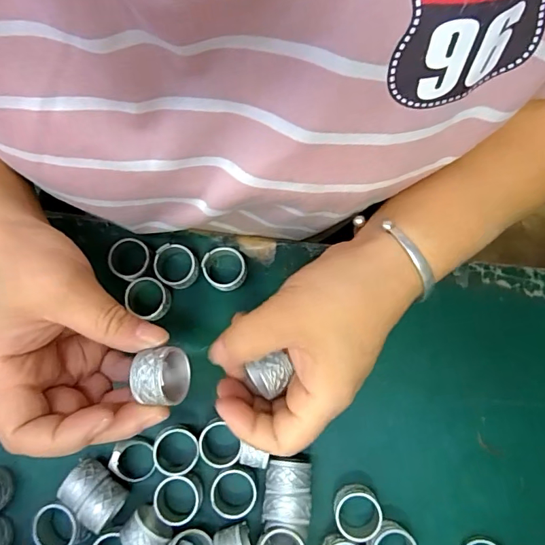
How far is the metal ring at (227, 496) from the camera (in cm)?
27.2
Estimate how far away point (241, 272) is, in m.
0.29
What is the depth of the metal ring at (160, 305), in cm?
29.5
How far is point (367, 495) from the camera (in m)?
0.26
